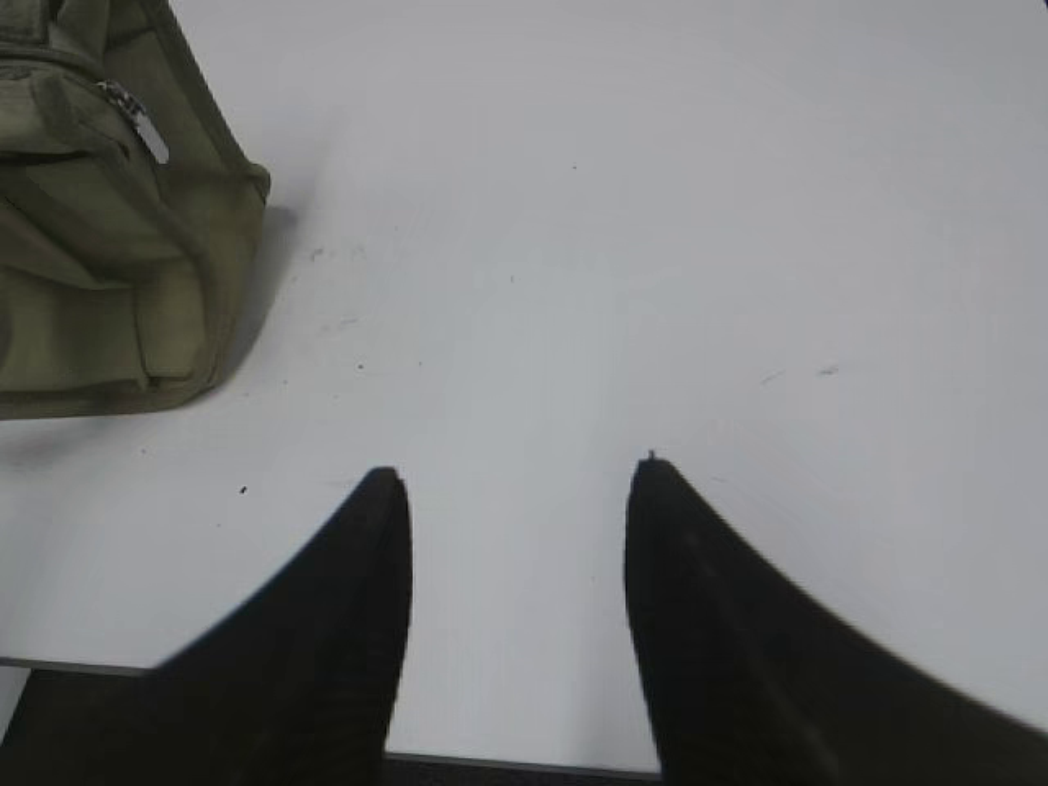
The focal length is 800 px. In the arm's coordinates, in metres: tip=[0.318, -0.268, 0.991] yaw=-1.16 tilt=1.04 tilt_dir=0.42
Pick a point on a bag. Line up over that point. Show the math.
Bag: at (133, 197)
Where the gripper would land: (524, 768)
Offset right in the image ≈ -0.160 m
Offset up in the image ≈ 0.207 m
Image right, in the arm's axes = (cos(yaw), sin(yaw)) = (cos(-1.16), sin(-1.16)) = (0.399, -0.917)
Image up, in the arm's axes = (-sin(yaw), cos(yaw)) = (0.917, 0.399)
Move = offset right × image right + offset up × image up = -0.160 × (0.399, -0.917) + 0.207 × (0.917, 0.399) = (0.126, 0.229) m
Target = tip + move = (0.318, -0.268) + (0.126, 0.229) = (0.444, -0.039) m
Length of the move = √(0.126² + 0.229²) = 0.261 m
Lined up to begin with (within 0.02 m)? 0.261 ≥ 0.02, so no
